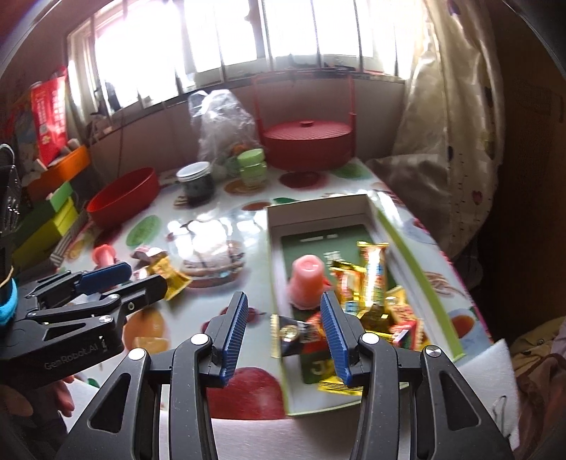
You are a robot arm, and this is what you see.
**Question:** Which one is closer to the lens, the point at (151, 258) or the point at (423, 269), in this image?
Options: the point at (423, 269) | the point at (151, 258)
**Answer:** the point at (423, 269)

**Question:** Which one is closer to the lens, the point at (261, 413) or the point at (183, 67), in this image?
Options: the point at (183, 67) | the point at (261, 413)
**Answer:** the point at (261, 413)

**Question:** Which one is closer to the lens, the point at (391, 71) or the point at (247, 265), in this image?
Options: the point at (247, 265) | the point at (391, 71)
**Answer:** the point at (247, 265)

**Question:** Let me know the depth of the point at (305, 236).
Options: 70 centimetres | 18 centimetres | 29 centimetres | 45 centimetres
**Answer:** 29 centimetres

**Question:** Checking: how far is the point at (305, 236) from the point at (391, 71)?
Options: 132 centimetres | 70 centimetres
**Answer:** 70 centimetres

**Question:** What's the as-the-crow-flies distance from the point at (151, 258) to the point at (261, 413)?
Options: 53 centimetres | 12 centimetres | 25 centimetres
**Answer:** 25 centimetres

